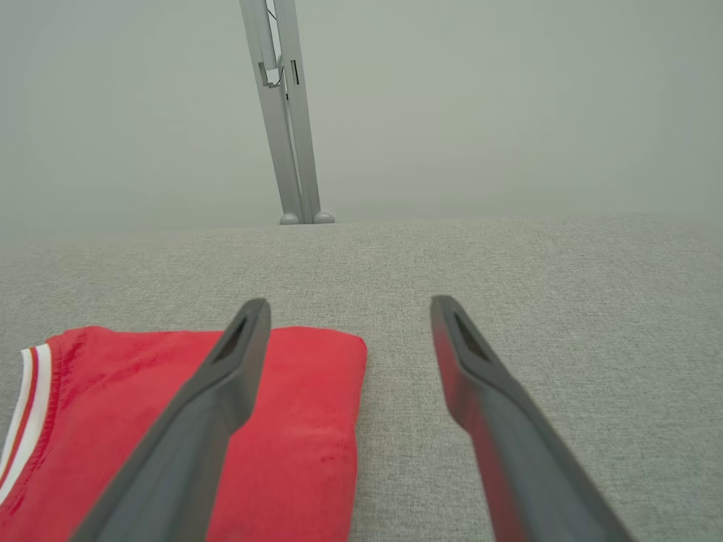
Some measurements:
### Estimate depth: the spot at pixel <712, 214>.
71.2 cm

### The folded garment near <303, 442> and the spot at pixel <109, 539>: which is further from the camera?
the folded garment near <303, 442>

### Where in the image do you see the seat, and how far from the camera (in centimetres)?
No seat in view, so I can't say.

